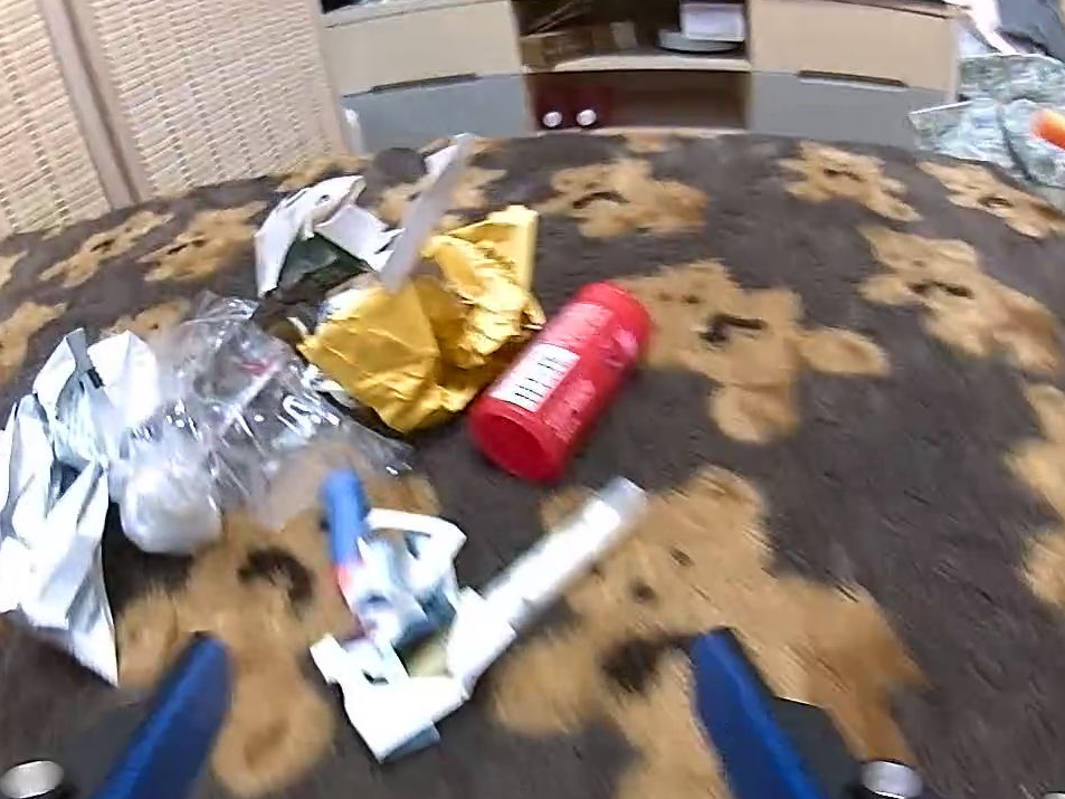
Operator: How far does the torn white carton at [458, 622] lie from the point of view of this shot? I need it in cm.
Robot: 17.2 centimeters
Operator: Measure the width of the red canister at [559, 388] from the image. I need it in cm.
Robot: 3.6 centimeters
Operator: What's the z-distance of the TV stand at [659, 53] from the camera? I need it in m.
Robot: 1.303 meters
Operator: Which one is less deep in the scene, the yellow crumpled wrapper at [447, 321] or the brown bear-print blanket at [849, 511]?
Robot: The brown bear-print blanket
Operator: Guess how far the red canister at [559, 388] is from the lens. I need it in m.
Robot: 0.228 meters
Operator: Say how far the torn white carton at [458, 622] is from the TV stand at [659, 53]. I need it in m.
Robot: 1.554 meters
